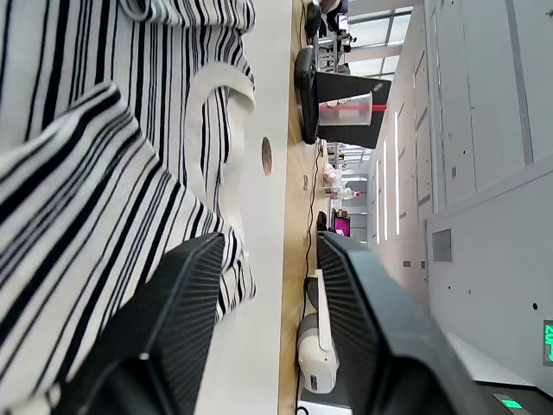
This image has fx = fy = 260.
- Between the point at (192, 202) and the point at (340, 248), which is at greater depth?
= point at (192, 202)
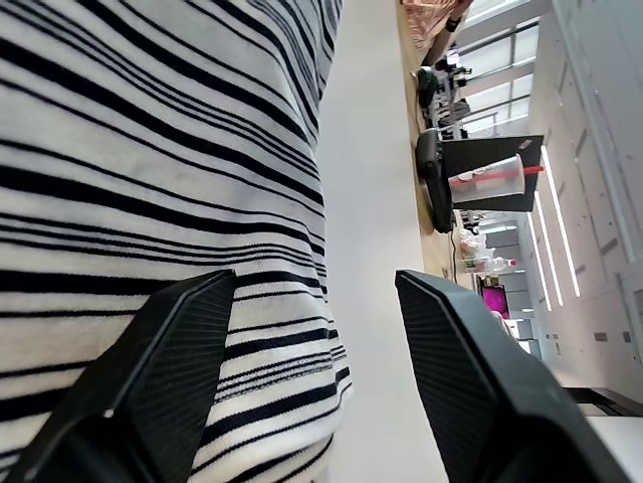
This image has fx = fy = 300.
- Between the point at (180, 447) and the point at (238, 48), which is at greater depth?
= point at (238, 48)
